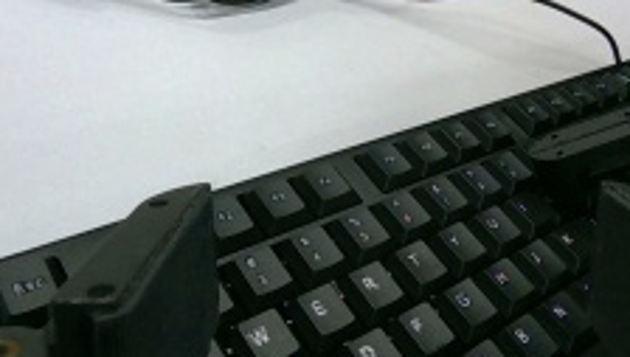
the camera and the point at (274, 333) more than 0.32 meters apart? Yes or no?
No.
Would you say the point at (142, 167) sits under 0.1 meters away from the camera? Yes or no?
No.
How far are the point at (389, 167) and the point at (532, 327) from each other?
About 0.072 meters.
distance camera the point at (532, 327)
About 0.181 meters.
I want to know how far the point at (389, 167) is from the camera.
About 0.215 meters.
